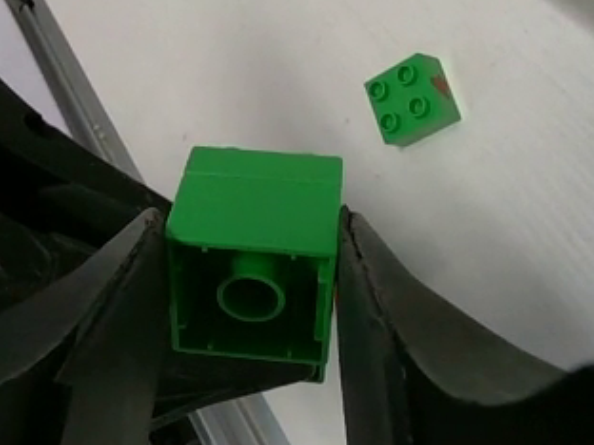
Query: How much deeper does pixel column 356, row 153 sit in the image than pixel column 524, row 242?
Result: 5.4 cm
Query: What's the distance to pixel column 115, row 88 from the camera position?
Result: 49.7 cm
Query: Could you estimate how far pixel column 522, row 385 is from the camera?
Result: 7.0 cm
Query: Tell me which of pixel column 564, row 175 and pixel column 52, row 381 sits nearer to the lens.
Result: Pixel column 52, row 381
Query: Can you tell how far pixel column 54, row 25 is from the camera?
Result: 55.2 cm
